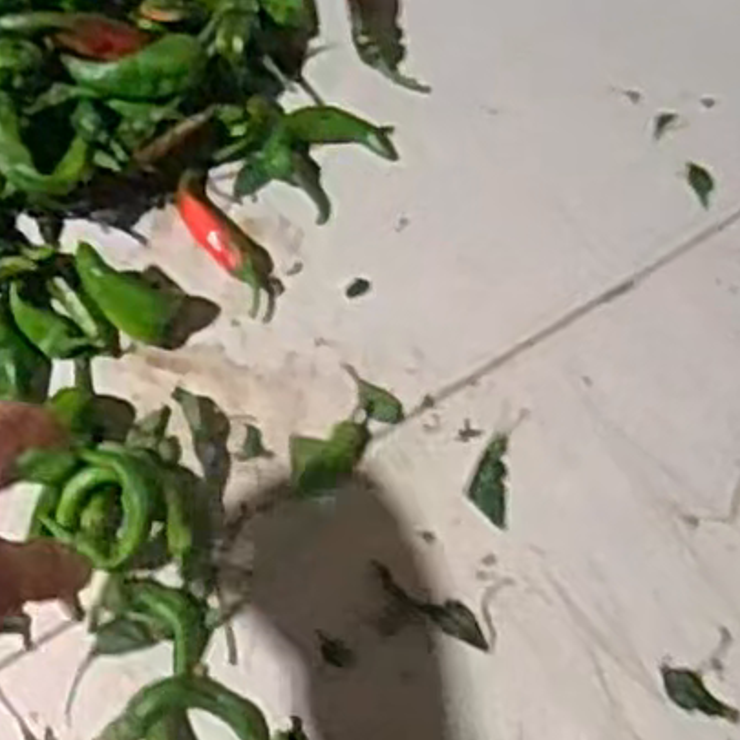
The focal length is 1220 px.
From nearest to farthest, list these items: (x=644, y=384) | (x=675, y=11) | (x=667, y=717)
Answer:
(x=667, y=717), (x=644, y=384), (x=675, y=11)

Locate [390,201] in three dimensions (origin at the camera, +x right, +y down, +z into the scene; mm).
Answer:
(11, -99, 728)

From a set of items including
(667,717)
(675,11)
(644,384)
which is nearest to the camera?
(667,717)

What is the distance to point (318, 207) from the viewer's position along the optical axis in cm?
72.4

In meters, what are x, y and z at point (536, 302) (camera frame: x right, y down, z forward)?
(0.094, -0.038, 0.704)

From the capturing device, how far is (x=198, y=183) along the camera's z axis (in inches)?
28.38

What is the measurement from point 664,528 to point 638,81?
279 mm

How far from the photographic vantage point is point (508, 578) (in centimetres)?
64.8

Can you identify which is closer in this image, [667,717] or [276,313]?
[667,717]

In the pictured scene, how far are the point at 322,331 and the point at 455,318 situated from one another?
0.076 meters

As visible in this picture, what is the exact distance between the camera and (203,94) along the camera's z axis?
708mm

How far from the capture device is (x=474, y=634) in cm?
63.4

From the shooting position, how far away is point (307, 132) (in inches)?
29.06

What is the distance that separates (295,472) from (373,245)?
0.146 metres

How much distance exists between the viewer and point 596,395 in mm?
689

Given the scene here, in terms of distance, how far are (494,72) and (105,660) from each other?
0.420 m

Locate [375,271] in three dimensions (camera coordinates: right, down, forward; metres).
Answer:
(0.003, -0.057, 0.713)

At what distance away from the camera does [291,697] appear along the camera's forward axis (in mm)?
617

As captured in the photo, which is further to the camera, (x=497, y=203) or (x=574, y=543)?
(x=497, y=203)

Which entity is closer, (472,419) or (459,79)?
(472,419)

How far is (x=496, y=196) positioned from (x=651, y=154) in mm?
99

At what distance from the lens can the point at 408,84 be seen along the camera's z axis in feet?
2.487

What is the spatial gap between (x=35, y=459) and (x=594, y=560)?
0.299 metres
